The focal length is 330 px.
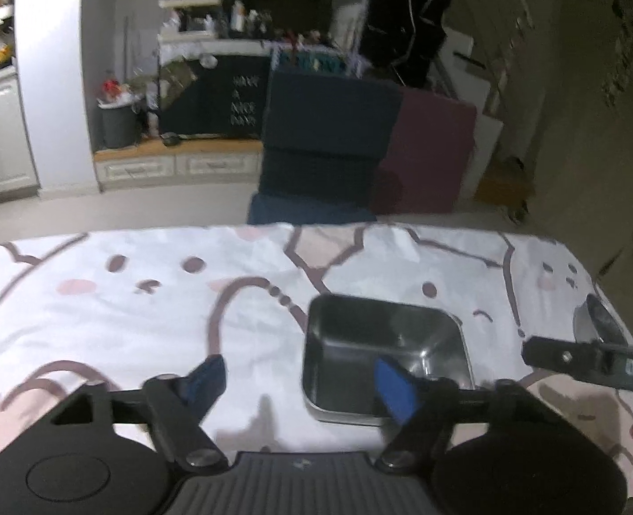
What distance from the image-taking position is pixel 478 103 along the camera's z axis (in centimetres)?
181.0

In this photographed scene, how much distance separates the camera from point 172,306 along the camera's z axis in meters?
0.284

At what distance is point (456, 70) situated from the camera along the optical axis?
1.633 meters

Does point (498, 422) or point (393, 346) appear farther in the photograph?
point (393, 346)

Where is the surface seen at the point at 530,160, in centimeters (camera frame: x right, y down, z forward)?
(194.5, -91.7, 247.9)

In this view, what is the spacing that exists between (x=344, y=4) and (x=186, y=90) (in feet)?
3.437

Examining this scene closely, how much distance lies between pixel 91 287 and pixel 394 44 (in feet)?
5.811

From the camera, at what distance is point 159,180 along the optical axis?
176.5 cm

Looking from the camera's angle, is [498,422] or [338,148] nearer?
[498,422]

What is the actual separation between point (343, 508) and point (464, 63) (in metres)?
2.176

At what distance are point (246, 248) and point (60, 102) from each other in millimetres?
1779

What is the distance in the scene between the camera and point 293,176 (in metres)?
1.028

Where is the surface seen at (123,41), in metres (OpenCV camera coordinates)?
(-1.144, -1.358, 1.454)

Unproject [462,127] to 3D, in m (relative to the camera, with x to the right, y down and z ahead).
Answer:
(0.879, -0.793, 1.752)

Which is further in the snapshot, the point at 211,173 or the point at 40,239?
the point at 211,173

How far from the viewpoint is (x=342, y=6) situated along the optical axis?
61.57 inches

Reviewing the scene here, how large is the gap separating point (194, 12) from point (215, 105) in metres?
0.571

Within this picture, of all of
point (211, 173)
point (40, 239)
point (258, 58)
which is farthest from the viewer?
point (211, 173)

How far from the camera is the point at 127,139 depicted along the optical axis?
62.41 inches

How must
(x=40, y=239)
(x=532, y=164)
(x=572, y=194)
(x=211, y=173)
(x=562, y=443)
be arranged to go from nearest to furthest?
(x=562, y=443) < (x=40, y=239) < (x=211, y=173) < (x=572, y=194) < (x=532, y=164)

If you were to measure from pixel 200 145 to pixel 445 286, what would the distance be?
1.713m

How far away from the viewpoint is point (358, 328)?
28.2 centimetres

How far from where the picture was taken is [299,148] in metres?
0.960
